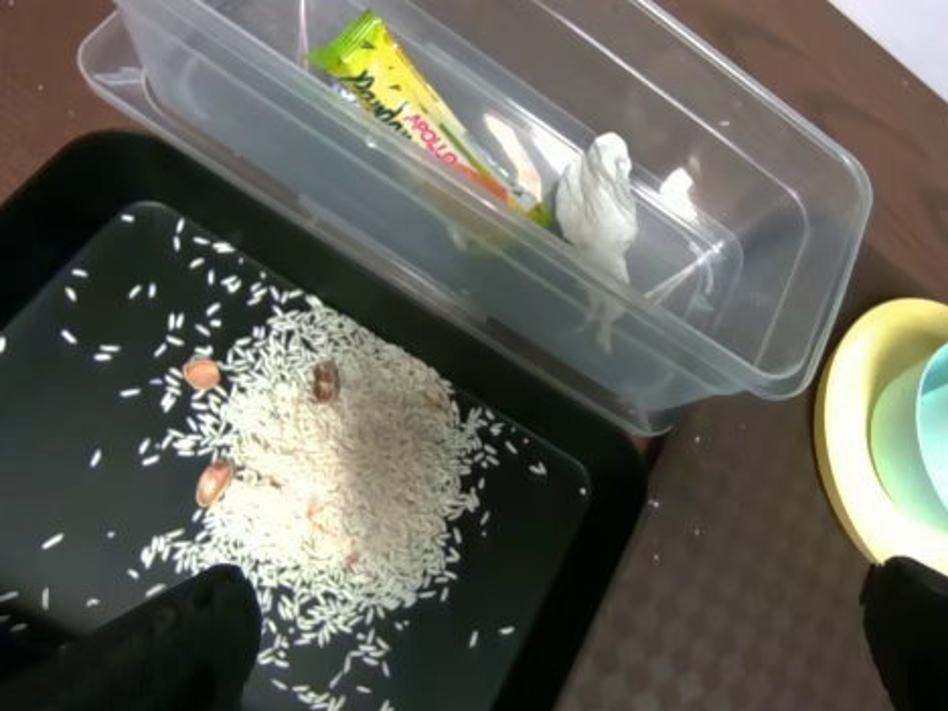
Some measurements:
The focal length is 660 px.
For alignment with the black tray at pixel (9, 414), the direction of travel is left.
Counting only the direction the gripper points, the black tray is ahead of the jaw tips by 145mm.
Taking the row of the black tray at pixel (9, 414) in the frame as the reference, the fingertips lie below it.
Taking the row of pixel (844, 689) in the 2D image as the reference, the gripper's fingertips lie above it.
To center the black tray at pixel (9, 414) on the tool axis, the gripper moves 209mm left and 54mm down.
